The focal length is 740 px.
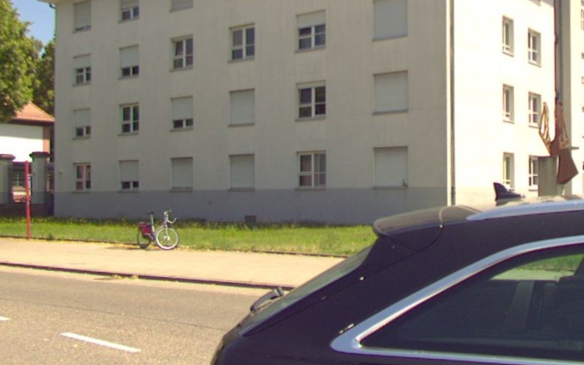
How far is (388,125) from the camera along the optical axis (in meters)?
27.0

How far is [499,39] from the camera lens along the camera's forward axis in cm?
2834

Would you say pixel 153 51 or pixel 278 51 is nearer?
pixel 278 51

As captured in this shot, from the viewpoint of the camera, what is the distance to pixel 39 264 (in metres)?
18.4

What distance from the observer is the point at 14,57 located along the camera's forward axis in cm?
2428

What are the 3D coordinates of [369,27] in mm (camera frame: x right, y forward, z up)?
(2926, 27609, 5632)

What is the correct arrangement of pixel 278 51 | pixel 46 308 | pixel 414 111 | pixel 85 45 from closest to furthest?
pixel 46 308
pixel 414 111
pixel 278 51
pixel 85 45

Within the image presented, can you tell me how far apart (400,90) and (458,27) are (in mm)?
3016

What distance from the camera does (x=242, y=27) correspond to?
31849 millimetres

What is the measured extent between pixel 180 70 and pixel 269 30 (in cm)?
564

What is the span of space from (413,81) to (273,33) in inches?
278

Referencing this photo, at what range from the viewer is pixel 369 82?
90.4 feet

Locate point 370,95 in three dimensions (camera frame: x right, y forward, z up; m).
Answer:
(2.96, 27.55, 3.15)

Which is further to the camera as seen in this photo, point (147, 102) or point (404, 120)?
point (147, 102)

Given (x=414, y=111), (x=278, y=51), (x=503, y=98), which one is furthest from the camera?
(x=278, y=51)

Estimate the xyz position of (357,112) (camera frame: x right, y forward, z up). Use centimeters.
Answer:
(250, 2794, 259)

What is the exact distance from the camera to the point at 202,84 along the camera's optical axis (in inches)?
1312

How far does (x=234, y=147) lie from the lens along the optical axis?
1261 inches

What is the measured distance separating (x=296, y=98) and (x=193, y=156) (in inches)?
249

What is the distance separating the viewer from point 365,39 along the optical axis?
2774 cm

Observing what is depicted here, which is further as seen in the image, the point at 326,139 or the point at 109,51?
the point at 109,51

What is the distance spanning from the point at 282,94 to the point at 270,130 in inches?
62.1

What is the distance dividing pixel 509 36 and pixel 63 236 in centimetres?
1856
